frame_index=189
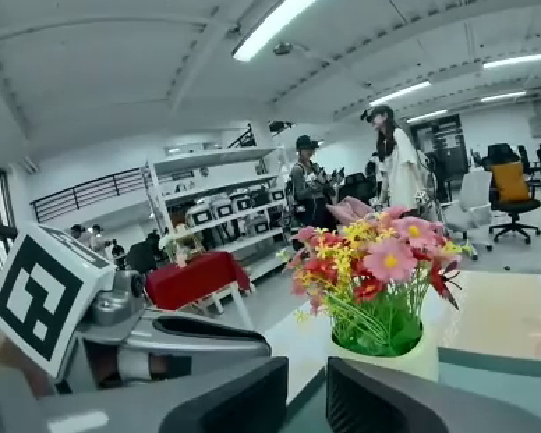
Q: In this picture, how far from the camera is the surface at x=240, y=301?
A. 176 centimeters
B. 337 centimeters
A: A. 176 centimeters
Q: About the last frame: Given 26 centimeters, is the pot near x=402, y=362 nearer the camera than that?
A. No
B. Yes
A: B. Yes
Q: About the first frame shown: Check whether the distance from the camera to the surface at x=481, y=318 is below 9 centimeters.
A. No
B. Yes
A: A. No
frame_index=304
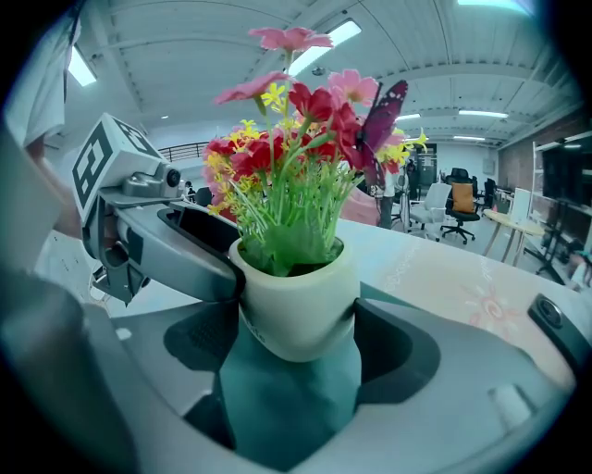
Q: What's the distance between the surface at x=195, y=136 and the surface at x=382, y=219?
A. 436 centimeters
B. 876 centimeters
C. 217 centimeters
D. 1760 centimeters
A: B. 876 centimeters
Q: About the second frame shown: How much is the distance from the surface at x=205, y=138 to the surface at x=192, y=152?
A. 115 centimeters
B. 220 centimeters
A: A. 115 centimeters
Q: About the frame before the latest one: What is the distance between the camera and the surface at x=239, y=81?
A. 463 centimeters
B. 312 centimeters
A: B. 312 centimeters
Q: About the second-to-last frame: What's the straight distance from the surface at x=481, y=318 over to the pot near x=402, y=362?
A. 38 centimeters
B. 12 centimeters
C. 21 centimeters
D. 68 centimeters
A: C. 21 centimeters
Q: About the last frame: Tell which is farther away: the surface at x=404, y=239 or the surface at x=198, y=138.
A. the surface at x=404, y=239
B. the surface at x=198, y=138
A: B. the surface at x=198, y=138
